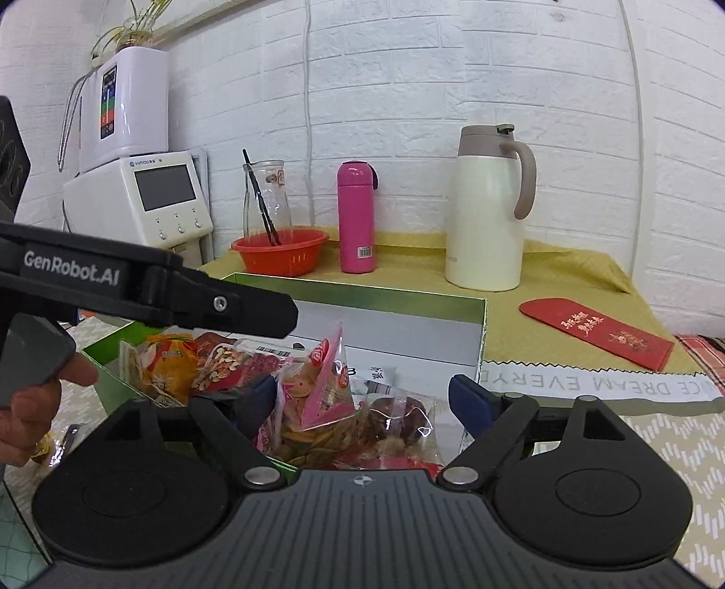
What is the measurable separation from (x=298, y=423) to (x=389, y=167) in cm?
57.2

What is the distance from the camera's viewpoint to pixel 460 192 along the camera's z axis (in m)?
0.499

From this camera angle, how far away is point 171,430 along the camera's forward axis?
75mm

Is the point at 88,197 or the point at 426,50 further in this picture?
the point at 88,197

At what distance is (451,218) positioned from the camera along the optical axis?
0.532 meters

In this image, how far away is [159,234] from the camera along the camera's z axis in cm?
62.0

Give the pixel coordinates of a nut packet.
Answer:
[222,358]

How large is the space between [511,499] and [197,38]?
1.046 metres

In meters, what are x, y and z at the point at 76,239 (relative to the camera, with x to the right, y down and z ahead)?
(-0.073, -0.014, 0.062)

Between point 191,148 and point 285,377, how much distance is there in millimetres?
840

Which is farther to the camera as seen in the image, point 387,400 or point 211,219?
point 211,219

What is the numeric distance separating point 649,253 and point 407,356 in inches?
21.95

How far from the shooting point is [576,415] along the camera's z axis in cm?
7.3

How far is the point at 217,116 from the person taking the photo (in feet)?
2.280

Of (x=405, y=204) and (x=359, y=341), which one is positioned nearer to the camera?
(x=359, y=341)

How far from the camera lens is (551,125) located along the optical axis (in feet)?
1.600

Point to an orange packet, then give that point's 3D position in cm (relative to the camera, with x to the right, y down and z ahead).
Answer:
(168,367), at (-15.3, 5.8, 22.8)

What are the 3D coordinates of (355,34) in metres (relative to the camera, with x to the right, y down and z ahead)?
(-0.016, -0.527, 0.536)

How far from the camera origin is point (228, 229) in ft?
2.592
